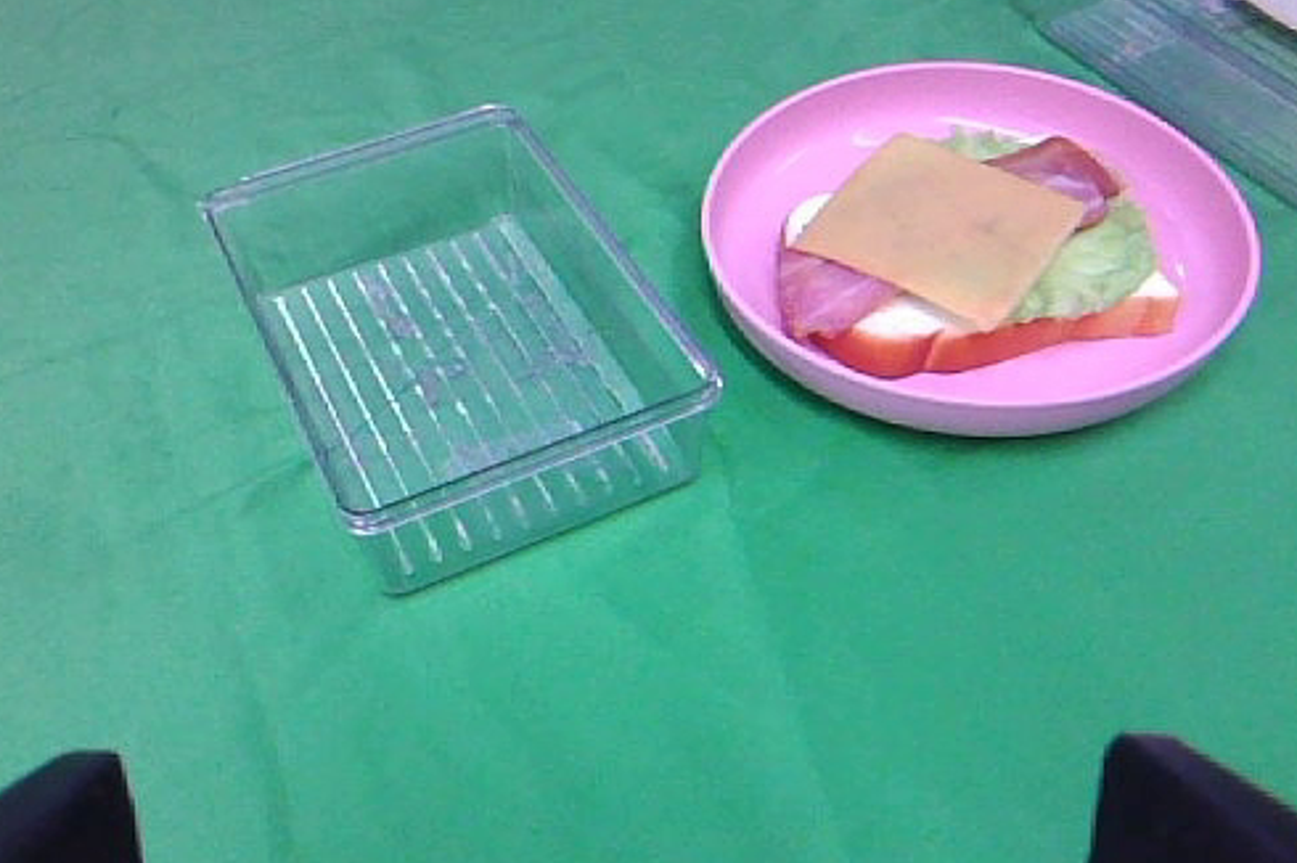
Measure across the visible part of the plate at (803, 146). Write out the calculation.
Real size ≈ 20.7 cm
Edges: (705, 248), (1258, 248)
Size in pixels = 1258 − 705 = 553 px
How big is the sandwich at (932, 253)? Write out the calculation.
Real size ≈ 14.3 cm
Edges: (780, 268), (1146, 233)
Size in pixels = √((1146 − 780)² + (268 − 233)²) = 368 px
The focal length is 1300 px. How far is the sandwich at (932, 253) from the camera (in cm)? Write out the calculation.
Distance from the camera = focal length × real size ÷ size in pixels = 1300 × 14.3 ÷ 368 = 50.5 cm
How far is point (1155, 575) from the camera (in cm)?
43.5
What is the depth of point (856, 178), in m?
0.530
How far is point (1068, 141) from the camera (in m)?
0.541
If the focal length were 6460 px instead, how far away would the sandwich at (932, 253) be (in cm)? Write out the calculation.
Distance from the camera = focal length × real size ÷ size in pixels = 6460 × 14.3 ÷ 368 = 251.0 cm
